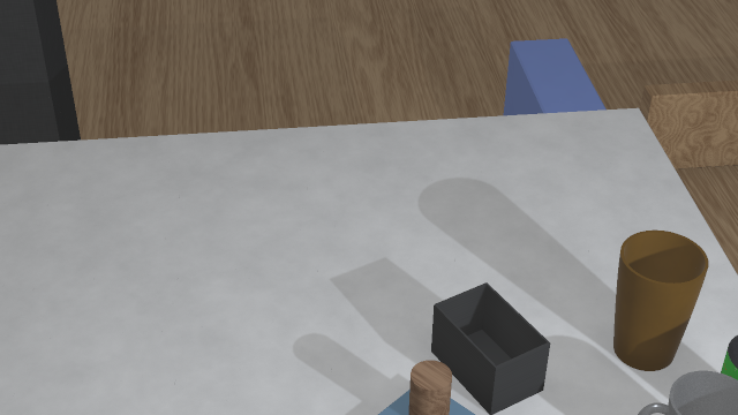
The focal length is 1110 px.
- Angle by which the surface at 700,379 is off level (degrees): 85
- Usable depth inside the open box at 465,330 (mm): 72
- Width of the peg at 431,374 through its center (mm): 44
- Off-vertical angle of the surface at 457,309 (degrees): 0
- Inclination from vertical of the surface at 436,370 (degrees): 90
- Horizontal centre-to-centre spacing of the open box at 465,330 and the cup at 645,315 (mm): 192
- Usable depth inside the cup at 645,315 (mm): 135
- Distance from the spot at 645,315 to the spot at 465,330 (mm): 212
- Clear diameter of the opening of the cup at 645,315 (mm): 88
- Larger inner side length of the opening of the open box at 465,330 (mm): 112
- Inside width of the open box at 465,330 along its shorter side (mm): 69
